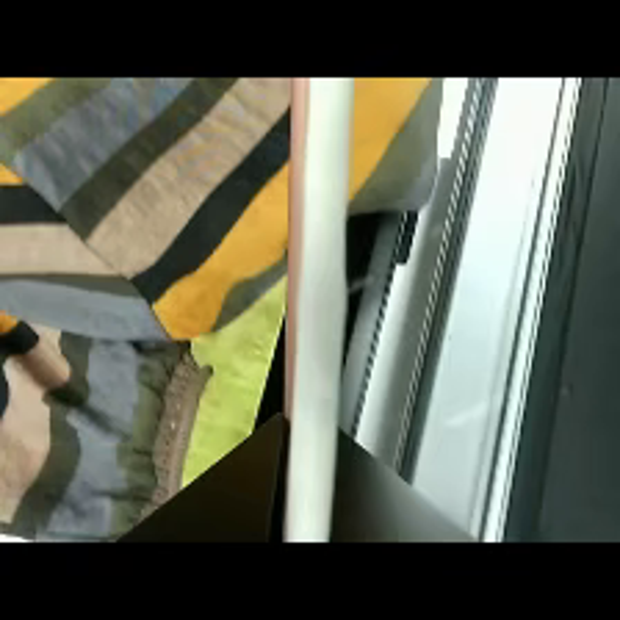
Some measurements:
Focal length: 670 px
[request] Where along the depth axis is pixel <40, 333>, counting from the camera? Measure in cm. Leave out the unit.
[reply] 25.3
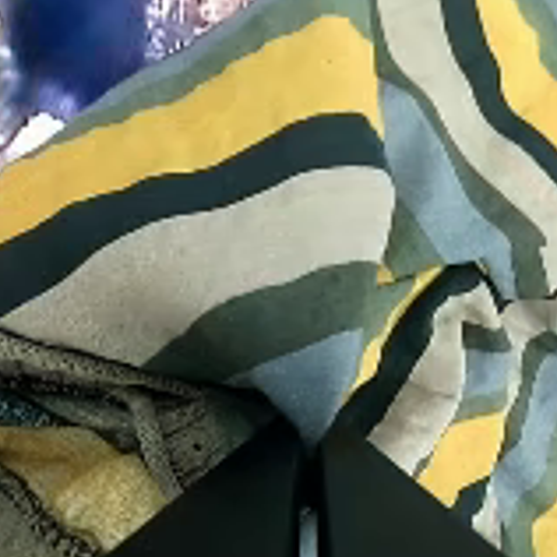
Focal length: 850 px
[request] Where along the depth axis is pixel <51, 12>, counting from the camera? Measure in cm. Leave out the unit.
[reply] 23.3
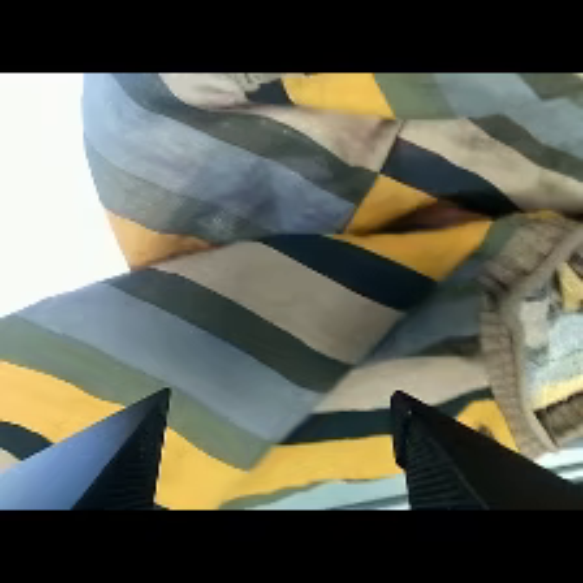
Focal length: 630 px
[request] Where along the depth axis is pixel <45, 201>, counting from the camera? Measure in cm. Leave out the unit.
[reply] 21.8
